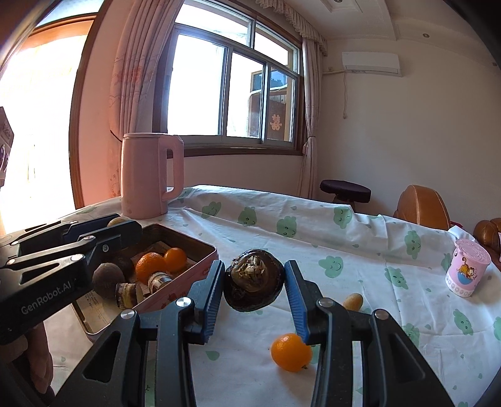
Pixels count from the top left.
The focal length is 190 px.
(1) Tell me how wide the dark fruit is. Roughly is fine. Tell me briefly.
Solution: 34 mm or so.
